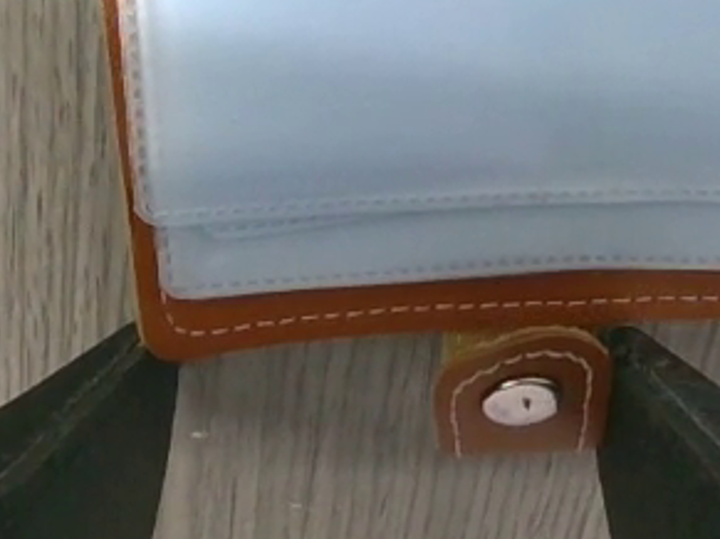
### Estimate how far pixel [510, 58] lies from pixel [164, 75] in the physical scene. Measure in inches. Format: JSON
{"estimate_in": 1.5}

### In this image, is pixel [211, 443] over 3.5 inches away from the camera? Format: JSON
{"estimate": true}

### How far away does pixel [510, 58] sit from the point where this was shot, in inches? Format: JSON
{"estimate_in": 4.6}

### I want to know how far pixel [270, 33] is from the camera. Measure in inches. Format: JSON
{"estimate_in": 4.5}

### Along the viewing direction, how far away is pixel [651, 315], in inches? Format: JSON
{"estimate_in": 5.2}

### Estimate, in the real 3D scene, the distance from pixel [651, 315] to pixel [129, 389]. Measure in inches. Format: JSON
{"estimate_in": 2.5}

